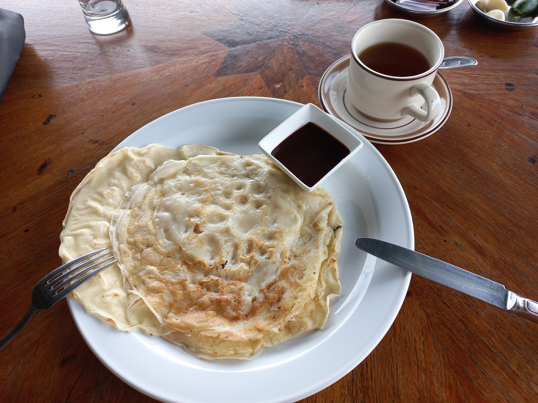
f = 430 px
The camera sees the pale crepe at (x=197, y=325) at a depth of 337 mm.
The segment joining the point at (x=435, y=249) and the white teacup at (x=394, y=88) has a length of 155 mm.
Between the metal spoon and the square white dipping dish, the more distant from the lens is the metal spoon.
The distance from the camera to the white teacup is 404 mm.
